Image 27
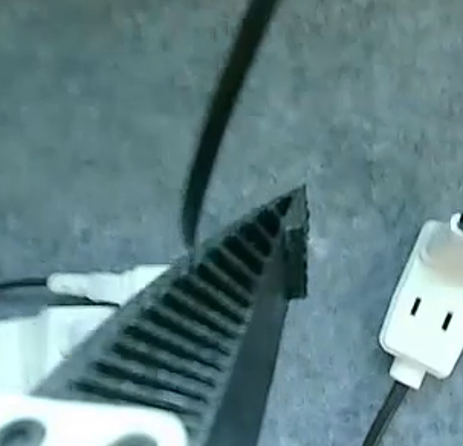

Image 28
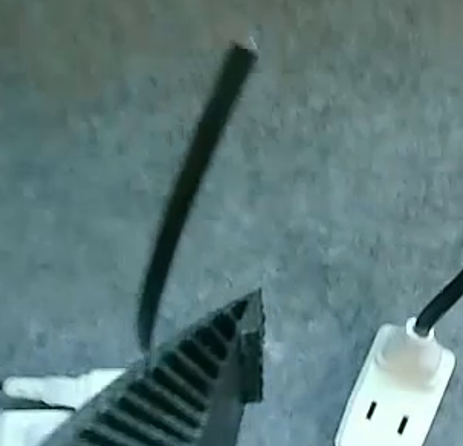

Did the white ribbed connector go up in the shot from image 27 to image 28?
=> No.
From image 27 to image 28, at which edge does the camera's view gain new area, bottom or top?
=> Top.
